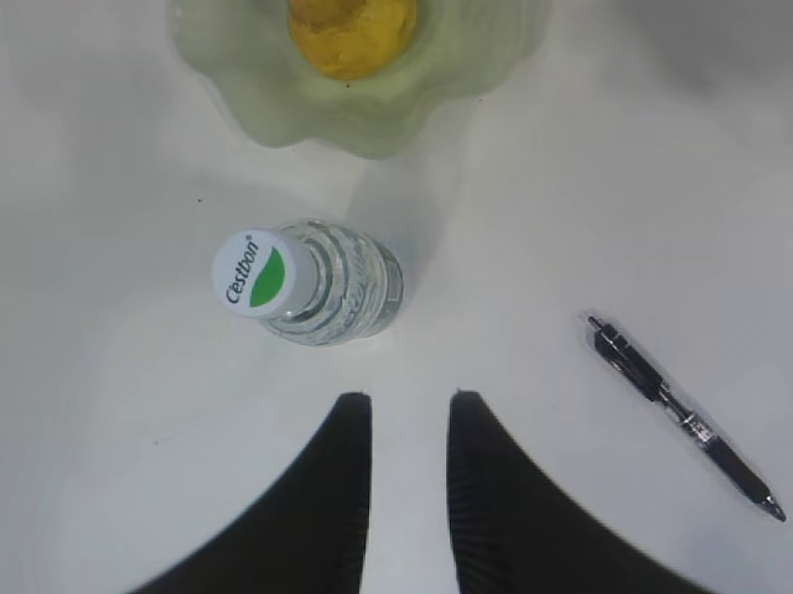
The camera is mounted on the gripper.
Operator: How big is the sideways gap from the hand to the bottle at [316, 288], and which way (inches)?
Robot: left 1.3
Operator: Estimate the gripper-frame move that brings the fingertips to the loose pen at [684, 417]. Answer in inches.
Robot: right 6.1, down 4.8, forward 7.5
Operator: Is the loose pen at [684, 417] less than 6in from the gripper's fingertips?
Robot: No.
